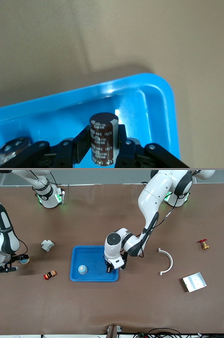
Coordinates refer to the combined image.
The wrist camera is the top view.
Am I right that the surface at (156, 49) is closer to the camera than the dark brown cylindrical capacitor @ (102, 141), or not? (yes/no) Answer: no
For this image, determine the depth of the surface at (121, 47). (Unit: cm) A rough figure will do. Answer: Estimated at 17 centimeters.
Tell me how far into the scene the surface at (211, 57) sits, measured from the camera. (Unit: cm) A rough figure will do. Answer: Approximately 19 centimeters.
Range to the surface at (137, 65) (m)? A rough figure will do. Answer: Somewhere near 0.17 meters.
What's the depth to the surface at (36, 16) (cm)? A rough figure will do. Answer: Looks like 14 centimeters.
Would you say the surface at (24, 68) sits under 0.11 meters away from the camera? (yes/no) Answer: no
